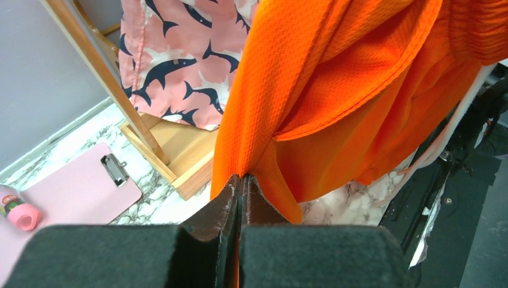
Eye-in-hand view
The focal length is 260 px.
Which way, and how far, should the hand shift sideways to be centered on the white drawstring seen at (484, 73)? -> right by 199 millimetres
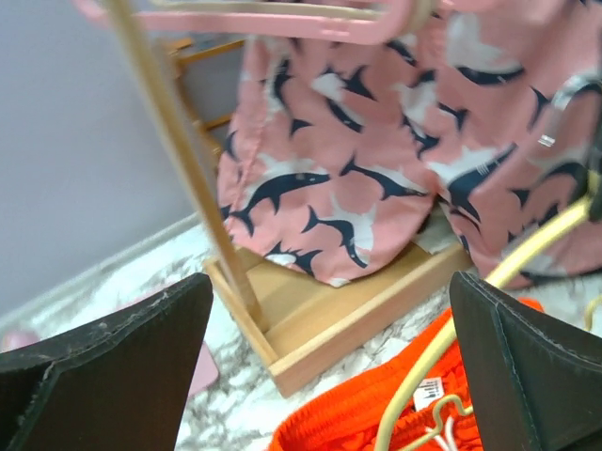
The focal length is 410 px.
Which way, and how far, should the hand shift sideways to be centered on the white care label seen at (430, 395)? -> right by 84 millimetres
